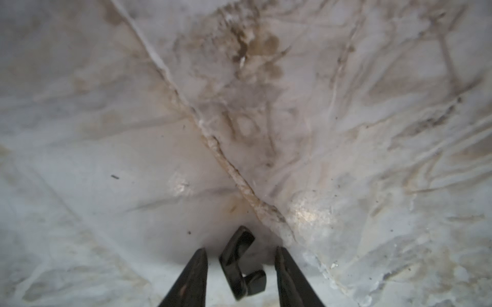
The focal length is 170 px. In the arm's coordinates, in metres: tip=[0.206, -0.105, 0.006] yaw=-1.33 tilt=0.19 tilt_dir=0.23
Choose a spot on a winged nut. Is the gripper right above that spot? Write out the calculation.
Winged nut: pixel (234, 268)
Where the gripper would land: (241, 261)
Offset right in the picture ~ -0.004 m
Offset up in the picture ~ 0.001 m
Picture right, in the arm's axes = (cos(yaw), sin(yaw)) = (cos(-1.33), sin(-1.33)) = (0.238, -0.971)
Picture up, in the arm's axes = (-sin(yaw), cos(yaw)) = (0.971, 0.238)
Move = offset right * picture right + offset up * picture up = -0.004 * (0.238, -0.971) + 0.001 * (0.971, 0.238) = (0.000, 0.004) m
Target = tip + move = (0.206, -0.105) + (0.000, 0.004) = (0.206, -0.101) m
Distance to move = sqrt(0.000**2 + 0.004**2) = 0.004 m
Lined up (within 0.02 m)? 0.004 < 0.02, so yes
